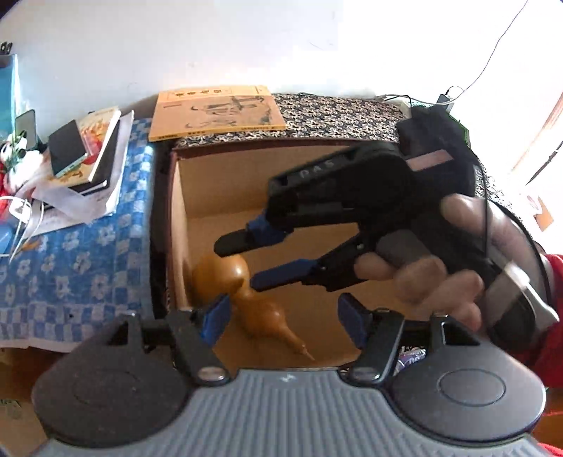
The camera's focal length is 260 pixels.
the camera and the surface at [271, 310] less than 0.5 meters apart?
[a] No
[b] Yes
[b] Yes
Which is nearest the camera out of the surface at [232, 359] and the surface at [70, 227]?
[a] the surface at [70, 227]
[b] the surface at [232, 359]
[b] the surface at [232, 359]
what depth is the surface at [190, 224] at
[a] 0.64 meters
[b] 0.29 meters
[b] 0.29 meters
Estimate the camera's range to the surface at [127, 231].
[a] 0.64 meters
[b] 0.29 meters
[b] 0.29 meters
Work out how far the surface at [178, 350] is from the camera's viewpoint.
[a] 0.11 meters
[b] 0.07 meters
[b] 0.07 meters
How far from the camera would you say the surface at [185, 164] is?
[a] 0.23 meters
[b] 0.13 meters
[a] 0.23 meters
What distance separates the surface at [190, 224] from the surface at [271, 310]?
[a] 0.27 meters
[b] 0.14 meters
[b] 0.14 meters
